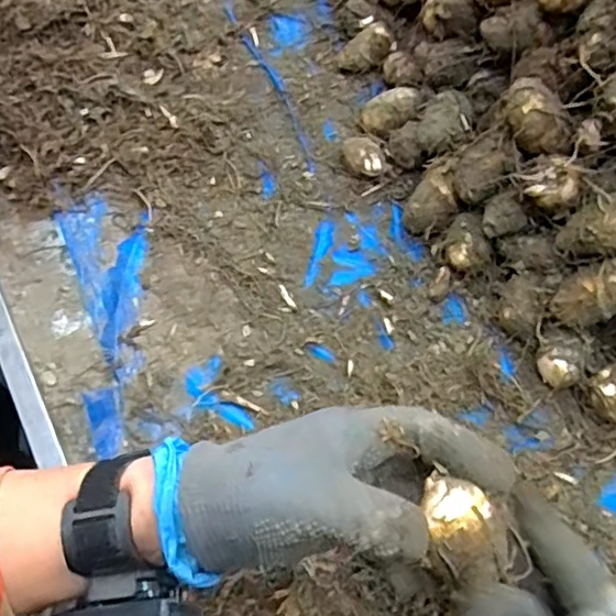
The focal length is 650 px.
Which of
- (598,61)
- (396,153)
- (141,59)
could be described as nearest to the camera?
(598,61)

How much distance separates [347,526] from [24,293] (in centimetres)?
40.7

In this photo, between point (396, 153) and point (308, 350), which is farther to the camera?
point (396, 153)

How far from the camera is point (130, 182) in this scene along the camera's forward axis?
610mm

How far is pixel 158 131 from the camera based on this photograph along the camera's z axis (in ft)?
2.08

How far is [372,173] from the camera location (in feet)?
1.95

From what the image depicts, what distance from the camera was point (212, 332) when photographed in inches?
21.12

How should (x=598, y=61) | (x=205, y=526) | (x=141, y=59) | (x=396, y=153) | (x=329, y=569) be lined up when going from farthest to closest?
(x=141, y=59), (x=396, y=153), (x=598, y=61), (x=329, y=569), (x=205, y=526)

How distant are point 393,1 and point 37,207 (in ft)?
1.30

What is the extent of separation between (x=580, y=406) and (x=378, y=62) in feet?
1.28

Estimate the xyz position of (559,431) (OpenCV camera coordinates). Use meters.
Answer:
(0.191, 0.094, 0.493)

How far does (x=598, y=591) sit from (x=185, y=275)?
1.332 ft

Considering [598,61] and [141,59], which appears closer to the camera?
[598,61]

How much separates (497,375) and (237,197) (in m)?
0.28

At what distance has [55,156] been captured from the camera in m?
0.62

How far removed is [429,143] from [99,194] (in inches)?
12.15

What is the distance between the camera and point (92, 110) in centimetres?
63.0

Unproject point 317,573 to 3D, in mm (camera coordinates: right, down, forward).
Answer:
(6, 167, 408)

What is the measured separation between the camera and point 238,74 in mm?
676

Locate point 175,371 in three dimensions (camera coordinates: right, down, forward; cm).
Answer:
(-10.8, 5.1, 52.6)

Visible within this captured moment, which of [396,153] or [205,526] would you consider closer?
[205,526]

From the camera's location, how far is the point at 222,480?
11.41 inches

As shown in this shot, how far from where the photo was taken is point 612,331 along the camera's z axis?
52.4 centimetres
